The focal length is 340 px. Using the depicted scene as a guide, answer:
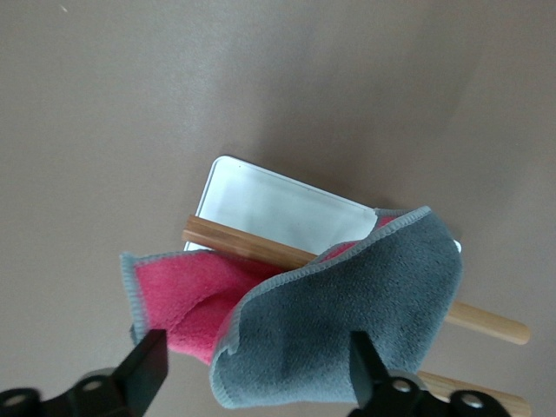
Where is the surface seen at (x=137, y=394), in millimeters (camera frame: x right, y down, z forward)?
(-52, 67, 122)

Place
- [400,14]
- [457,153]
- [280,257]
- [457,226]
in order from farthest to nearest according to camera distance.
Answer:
1. [457,226]
2. [457,153]
3. [400,14]
4. [280,257]

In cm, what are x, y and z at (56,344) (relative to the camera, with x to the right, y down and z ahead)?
(-21.2, 12.5, 31.5)

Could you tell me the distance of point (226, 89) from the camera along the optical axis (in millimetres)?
262

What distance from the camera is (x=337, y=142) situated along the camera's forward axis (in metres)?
0.283

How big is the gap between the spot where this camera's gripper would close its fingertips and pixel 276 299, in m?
0.021

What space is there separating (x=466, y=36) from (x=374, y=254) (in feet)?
0.697

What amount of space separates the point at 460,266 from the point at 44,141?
0.305 m

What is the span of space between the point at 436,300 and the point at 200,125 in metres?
0.208

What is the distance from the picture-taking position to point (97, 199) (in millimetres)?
279

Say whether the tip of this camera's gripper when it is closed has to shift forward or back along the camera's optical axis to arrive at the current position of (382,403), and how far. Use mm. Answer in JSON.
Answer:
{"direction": "back", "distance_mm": 68}

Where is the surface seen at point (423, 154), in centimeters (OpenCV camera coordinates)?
(12.5, -5.1, 29.3)

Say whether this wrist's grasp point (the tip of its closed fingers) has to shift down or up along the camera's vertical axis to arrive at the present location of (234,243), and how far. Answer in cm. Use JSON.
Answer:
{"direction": "up", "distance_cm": 4.5}

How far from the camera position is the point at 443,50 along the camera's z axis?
0.268m

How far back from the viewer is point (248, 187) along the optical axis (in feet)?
0.926

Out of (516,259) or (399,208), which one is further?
(516,259)

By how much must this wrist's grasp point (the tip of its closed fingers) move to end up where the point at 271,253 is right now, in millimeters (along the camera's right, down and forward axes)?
(5, -39, 27)

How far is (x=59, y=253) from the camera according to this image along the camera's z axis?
0.289 m

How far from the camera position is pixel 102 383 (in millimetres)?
107

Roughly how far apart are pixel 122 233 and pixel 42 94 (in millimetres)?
121

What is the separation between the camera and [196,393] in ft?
1.137

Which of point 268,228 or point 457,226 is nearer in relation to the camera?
point 268,228

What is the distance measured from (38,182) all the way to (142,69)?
0.126 metres

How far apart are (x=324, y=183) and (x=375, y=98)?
8.1 cm

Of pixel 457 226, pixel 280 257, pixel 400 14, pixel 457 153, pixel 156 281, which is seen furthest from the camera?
pixel 457 226

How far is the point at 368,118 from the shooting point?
0.916 ft

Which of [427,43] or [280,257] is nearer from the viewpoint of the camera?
[280,257]
